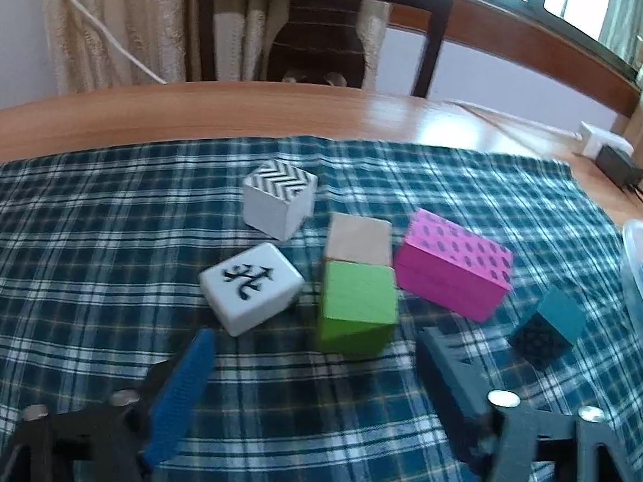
In terms of distance to the camera, which is greater: the teal cube located at 550,327 or the dark wooden chair located at 323,9?
The dark wooden chair.
In terms of distance to the camera, which is greater: the zigzag-topped white block located at 280,198 or the green block located at 357,308?
The zigzag-topped white block.
How wide must the gripper open to fit around the plain wooden block located at 359,237? Round it.
Around 3 cm.
gripper aperture needed for the white mahjong tile located at 251,286? Round it.
Around 4 cm.
